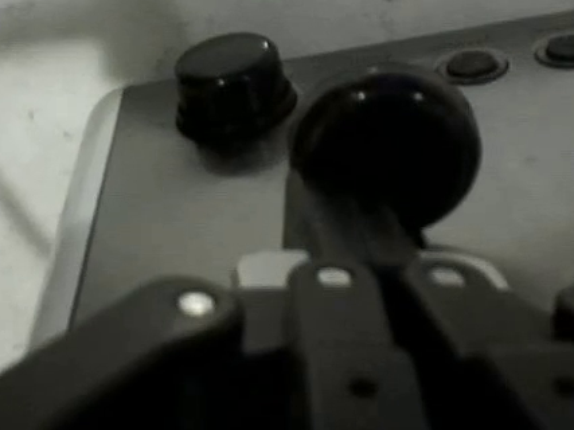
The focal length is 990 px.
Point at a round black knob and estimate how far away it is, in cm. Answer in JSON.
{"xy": [233, 83], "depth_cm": 22.1}
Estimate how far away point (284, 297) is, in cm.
13.0
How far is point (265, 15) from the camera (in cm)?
27.8
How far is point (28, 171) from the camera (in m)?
0.313
